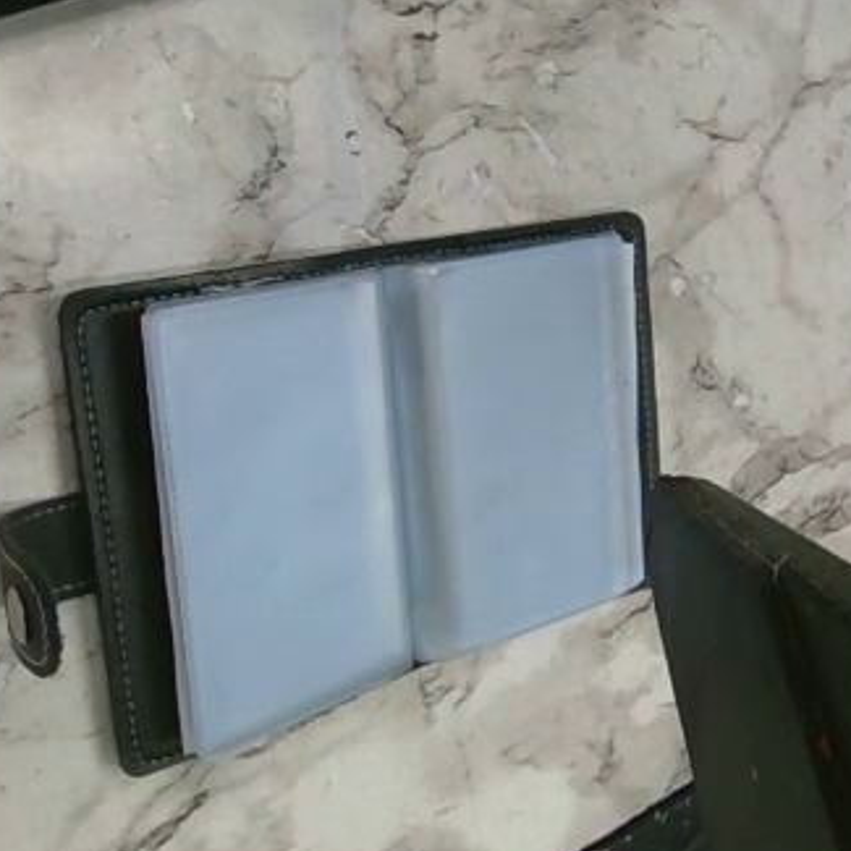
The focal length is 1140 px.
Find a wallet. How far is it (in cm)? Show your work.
Position in the image: (365, 412)
Endpoints: (300, 260), (363, 690)
Span in the image = sqrt((363 - 300)^2 + (690 - 260)^2) = 435 px
True span ≈ 9.9 cm
Depth = focal length * true span / span in the image = 1140 * 9.9 / 435 = 25.9 cm
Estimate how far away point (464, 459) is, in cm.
27.0
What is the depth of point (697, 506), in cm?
13.1
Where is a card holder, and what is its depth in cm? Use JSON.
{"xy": [79, 543], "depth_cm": 23.0}
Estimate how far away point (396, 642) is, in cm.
26.5
